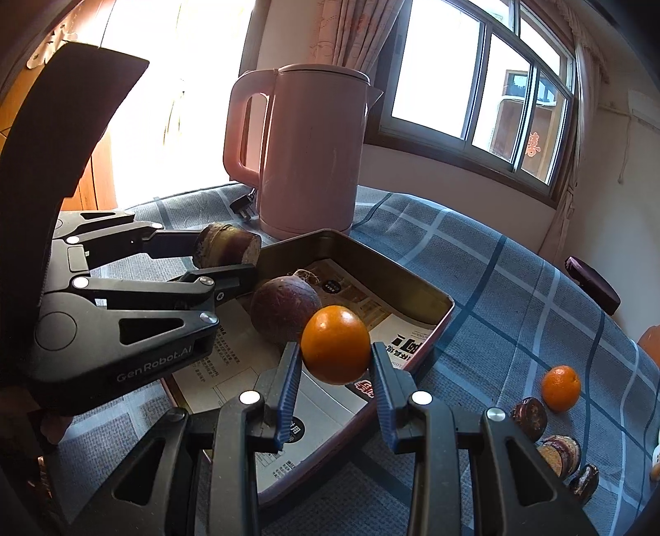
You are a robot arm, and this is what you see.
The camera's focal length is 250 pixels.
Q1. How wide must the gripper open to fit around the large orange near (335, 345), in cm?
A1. 3.2 cm

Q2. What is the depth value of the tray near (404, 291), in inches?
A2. 8.8 in

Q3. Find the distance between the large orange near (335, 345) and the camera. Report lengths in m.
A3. 0.108 m

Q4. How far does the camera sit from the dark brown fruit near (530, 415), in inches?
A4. 5.0 in

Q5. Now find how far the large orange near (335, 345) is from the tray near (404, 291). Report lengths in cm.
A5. 13.3 cm

